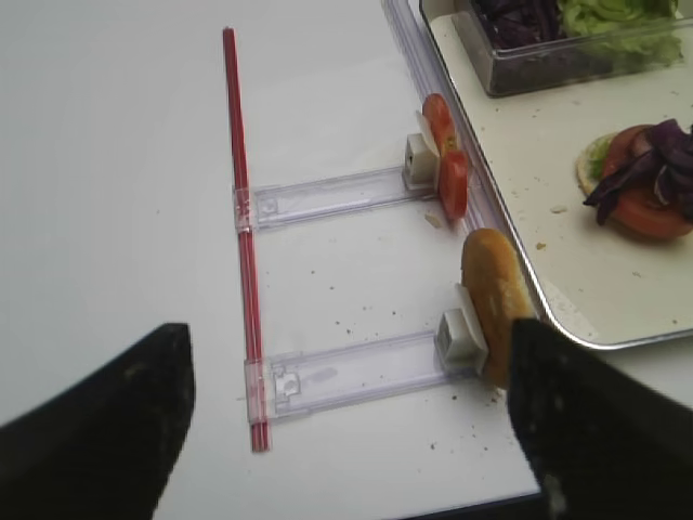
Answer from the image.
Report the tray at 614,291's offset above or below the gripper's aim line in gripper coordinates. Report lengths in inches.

down: 3.6 in

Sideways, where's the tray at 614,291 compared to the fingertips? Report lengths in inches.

right: 6.9 in

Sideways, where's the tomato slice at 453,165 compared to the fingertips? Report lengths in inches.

right: 2.8 in

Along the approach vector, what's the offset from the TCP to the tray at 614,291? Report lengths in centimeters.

roughly 20.8 cm

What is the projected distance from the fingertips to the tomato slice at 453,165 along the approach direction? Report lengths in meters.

roughly 0.239 m

